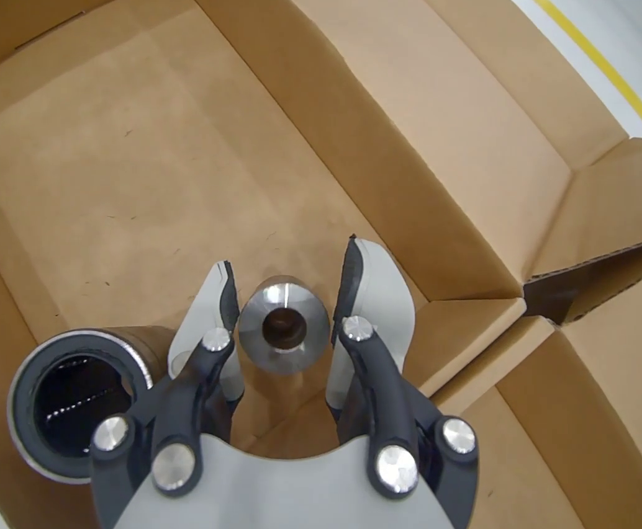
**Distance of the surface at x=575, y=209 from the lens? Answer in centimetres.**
17.6 cm

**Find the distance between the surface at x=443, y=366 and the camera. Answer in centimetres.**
11.6 cm

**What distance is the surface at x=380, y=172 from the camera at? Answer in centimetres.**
15.4 cm

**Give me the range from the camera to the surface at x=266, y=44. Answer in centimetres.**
16.7 cm

